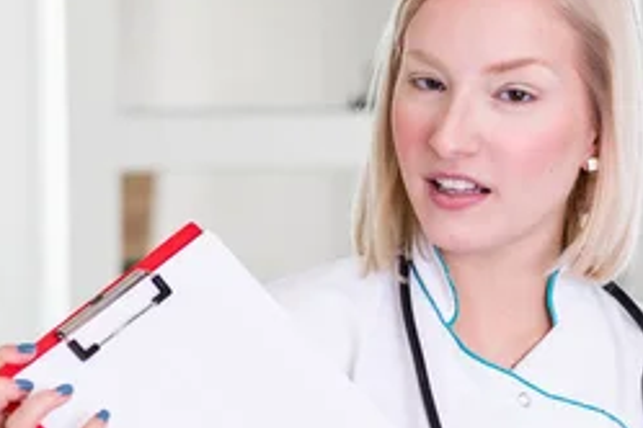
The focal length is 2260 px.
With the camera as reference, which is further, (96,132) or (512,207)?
(96,132)

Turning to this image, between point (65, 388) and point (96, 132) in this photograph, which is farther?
point (96, 132)

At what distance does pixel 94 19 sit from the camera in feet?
15.0

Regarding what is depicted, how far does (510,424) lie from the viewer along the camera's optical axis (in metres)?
1.34

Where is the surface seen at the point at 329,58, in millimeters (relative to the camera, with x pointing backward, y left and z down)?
(-4722, -16, -324)

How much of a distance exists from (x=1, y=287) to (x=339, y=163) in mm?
759

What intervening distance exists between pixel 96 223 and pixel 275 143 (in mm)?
401

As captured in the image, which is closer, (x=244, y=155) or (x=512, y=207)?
(x=512, y=207)

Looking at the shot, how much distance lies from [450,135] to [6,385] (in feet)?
0.99

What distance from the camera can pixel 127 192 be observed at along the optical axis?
4.61m

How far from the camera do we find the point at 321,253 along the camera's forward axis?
15.4ft

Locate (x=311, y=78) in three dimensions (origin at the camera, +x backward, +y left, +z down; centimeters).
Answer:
(-471, 2, -28)

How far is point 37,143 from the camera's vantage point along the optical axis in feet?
15.8

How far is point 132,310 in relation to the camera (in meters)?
1.28

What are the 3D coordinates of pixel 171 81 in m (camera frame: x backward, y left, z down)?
(-4.65, 0.31, -0.27)

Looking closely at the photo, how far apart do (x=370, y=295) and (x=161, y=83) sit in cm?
329

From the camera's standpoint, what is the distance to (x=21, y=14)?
4.76 meters

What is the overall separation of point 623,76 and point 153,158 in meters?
3.26

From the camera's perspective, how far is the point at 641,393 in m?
1.37

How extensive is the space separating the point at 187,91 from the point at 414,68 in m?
3.31

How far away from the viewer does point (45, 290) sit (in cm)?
477
